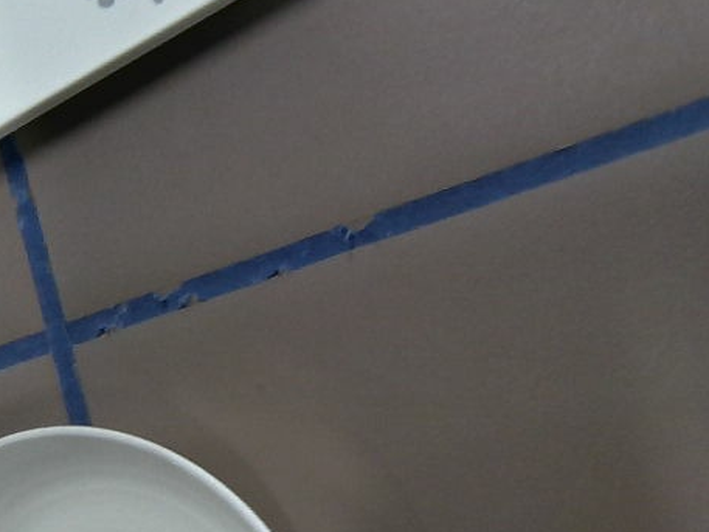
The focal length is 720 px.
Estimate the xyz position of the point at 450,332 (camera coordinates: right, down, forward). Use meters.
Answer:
(0.033, 0.023, 0.250)

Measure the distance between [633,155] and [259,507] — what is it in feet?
0.59

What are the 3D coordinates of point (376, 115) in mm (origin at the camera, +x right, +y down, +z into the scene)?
(8, -54, 261)

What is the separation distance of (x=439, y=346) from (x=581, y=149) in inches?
3.18

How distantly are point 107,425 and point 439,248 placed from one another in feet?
0.48

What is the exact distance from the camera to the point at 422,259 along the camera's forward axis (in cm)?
25.4

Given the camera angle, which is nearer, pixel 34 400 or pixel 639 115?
pixel 639 115

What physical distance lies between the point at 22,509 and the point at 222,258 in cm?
13.0

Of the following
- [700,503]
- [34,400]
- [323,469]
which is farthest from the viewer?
[34,400]

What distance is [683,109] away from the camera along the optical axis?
0.24 metres

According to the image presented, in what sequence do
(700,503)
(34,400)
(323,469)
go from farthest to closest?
(34,400) > (323,469) > (700,503)

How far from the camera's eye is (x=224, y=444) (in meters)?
0.27

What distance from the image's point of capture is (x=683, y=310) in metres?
0.23

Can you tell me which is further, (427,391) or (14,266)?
(14,266)

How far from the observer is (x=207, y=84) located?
0.908 ft

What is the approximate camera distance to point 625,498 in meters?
0.23

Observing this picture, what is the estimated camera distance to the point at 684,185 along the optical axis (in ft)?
0.78

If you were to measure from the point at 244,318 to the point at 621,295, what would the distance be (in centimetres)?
13.2

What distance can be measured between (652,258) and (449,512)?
0.357 ft

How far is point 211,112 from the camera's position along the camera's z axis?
0.905ft

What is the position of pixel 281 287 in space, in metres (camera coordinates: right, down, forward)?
(-0.027, 0.008, 0.265)

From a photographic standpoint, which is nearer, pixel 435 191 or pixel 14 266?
pixel 435 191

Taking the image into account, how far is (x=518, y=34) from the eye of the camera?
252 millimetres
